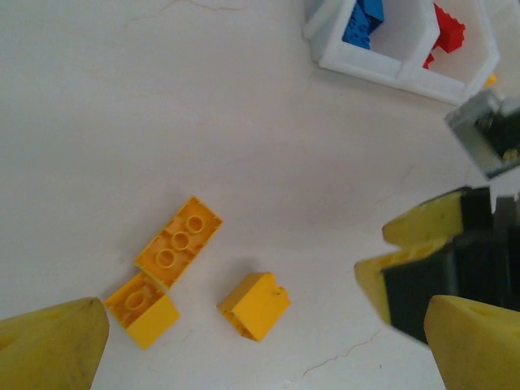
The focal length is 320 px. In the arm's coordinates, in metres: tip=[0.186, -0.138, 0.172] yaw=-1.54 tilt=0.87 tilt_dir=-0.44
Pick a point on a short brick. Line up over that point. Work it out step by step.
Short brick: pixel (146, 305)
Going straight down, the gripper lands at: (169, 303)
Error right in the picture ≈ -0.013 m
Error up in the picture ≈ -0.002 m
Picture right, in the arm's axes = (cos(yaw), sin(yaw)) = (cos(-1.54), sin(-1.54)) = (0.031, -1.000)
Picture up, in the arm's axes = (-sin(yaw), cos(yaw)) = (1.000, 0.031)
Move = error right * picture right + error up * picture up = -0.013 * (0.031, -1.000) + (-0.002) * (1.000, 0.031) = (-0.002, 0.013) m
Target = tip + move = (0.186, -0.138) + (-0.002, 0.013) = (0.184, -0.125) m
Length of the move = sqrt((-0.002)^2 + 0.013^2) = 0.013 m
Already lined up (within 0.02 m)? 0.013 < 0.02, so yes
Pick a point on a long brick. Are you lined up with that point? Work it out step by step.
Long brick: pixel (179, 241)
Going straight down, the gripper lands at: (169, 303)
Error right in the picture ≈ 0.006 m
Error up in the picture ≈ 0.041 m
Picture right, in the arm's axes = (cos(yaw), sin(yaw)) = (cos(-1.54), sin(-1.54)) = (0.031, -1.000)
Picture up, in the arm's axes = (-sin(yaw), cos(yaw)) = (1.000, 0.031)
Move = error right * picture right + error up * picture up = 0.006 * (0.031, -1.000) + 0.041 * (1.000, 0.031) = (0.041, -0.005) m
Target = tip + move = (0.186, -0.138) + (0.041, -0.005) = (0.227, -0.143) m
Length of the move = sqrt(0.041^2 + (-0.005)^2) = 0.041 m
Lined up (within 0.02 m)? 0.041 >= 0.02, so no
